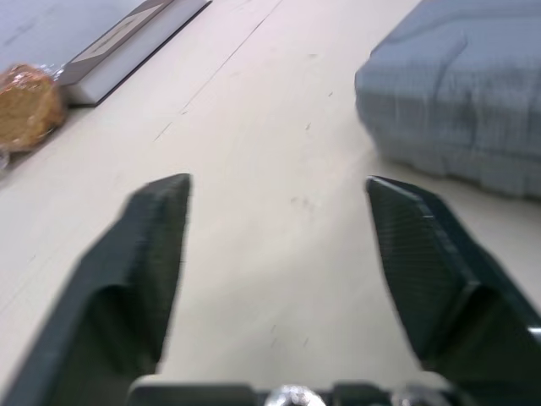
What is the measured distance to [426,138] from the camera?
4.81 inches

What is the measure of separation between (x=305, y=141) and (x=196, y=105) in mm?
142

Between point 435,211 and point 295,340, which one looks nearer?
point 435,211

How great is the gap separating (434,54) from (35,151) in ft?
1.559

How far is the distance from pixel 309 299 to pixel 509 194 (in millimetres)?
80

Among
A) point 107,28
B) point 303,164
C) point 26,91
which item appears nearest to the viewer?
point 303,164

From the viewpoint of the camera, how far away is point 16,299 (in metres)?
0.202

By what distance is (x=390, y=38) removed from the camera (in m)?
0.140

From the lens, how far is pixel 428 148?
0.125 meters

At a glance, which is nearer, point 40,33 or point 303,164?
point 303,164

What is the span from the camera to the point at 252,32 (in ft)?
1.179

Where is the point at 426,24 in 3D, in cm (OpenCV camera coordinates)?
(6.4, -7.3, 13.5)

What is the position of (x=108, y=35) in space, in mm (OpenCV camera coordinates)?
(-255, -262, 515)

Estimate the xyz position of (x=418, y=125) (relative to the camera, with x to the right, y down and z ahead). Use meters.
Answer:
(0.054, -0.028, 0.122)

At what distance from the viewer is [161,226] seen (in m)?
0.072

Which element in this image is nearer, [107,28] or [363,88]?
[363,88]

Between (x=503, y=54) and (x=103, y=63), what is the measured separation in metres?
0.456

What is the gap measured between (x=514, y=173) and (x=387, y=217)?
54 mm

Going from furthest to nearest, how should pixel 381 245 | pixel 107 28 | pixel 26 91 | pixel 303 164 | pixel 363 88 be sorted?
pixel 107 28, pixel 26 91, pixel 303 164, pixel 363 88, pixel 381 245

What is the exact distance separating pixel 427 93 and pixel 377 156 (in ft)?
0.156

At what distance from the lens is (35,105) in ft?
1.291

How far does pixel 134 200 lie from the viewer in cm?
7.3

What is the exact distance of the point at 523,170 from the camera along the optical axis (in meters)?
0.105
